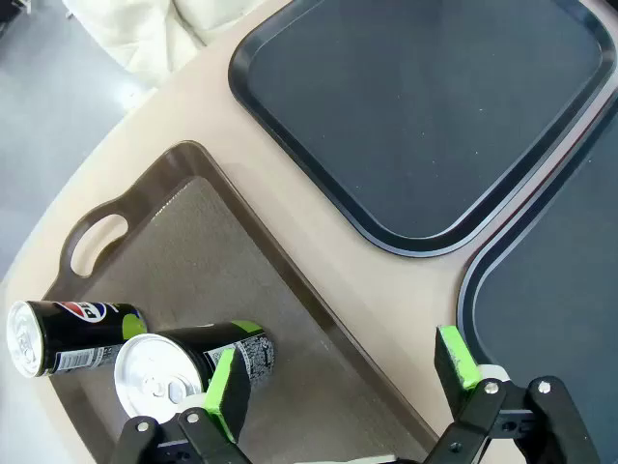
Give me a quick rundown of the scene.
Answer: A gripper is over a light tabletop holding a brown tray with a cutout handle and two dark trays. Two drink cans are at the brown tray, near the left side of the view. Some pale fabric and a grey floor show past the table edge.
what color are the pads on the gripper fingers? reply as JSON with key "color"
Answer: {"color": "green"}
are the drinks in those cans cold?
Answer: Can't tell their temperature from a photo.
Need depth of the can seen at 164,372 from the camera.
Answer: Approx. 14.3 cm
